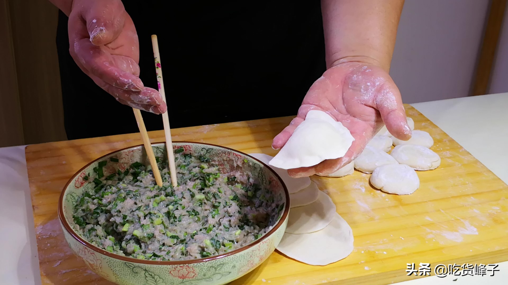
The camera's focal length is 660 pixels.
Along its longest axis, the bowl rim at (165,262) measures 0.227 meters.
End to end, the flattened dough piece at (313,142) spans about 0.091 meters.
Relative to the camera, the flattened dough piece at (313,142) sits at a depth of 0.707 meters.
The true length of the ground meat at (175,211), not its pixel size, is 0.235 meters.
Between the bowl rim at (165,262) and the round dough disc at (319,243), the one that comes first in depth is the bowl rim.
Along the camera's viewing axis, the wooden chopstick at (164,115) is 0.797 meters out.
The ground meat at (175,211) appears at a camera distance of 0.741 meters.
